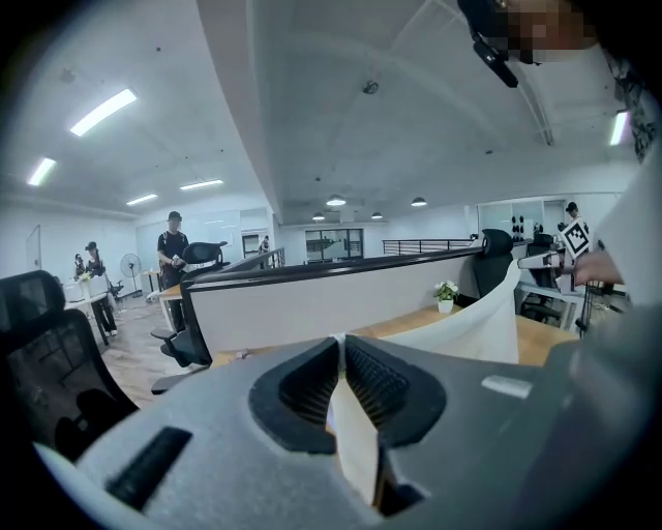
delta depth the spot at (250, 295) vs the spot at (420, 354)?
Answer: 0.39 m
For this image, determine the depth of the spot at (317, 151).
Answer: 3.42 m
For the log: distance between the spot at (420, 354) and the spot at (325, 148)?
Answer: 4.30 m
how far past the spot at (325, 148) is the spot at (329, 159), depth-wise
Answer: 0.51 m
